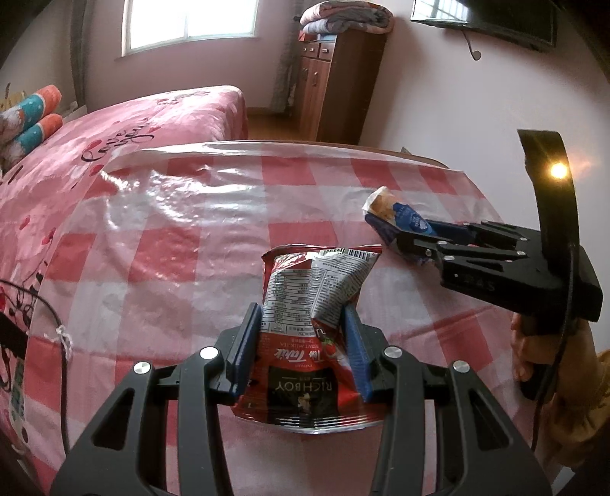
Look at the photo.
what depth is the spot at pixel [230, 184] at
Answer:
22.4 centimeters
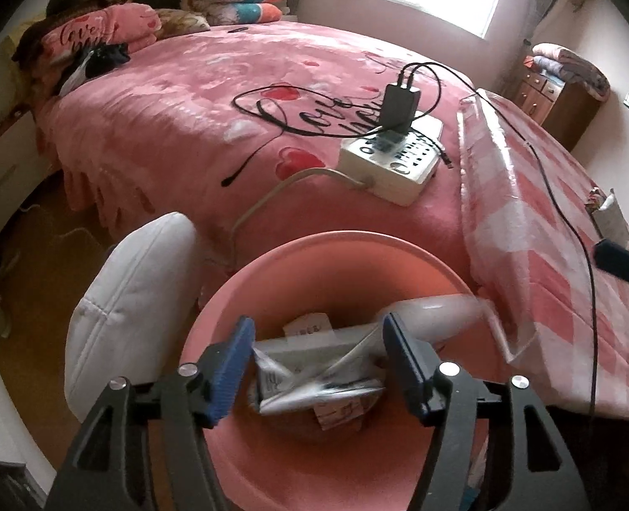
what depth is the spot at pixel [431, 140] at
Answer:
31.5 centimeters
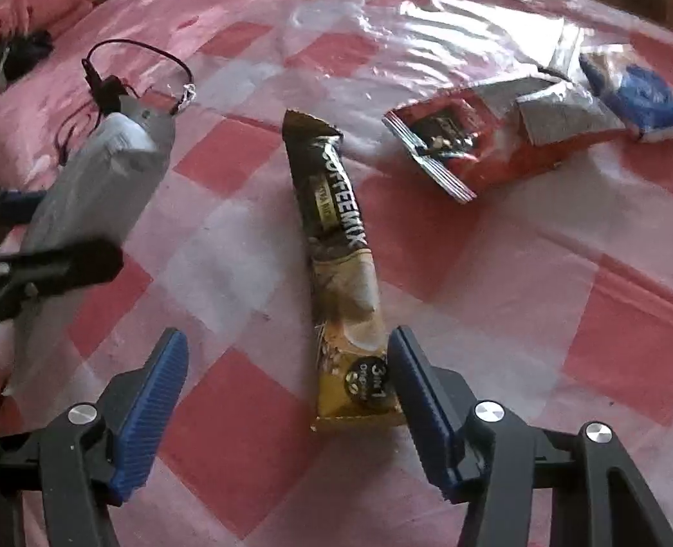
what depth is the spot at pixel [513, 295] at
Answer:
14.2 centimeters
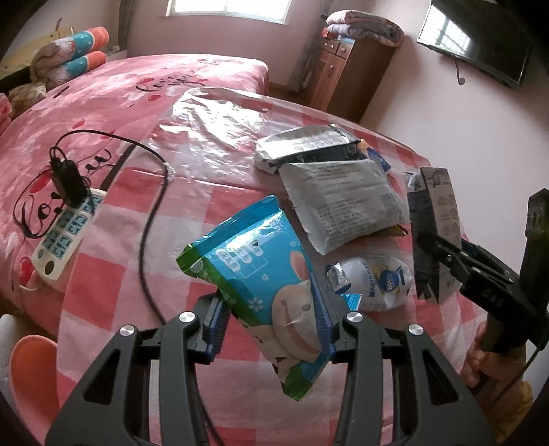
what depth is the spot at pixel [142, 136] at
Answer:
38.4 centimeters
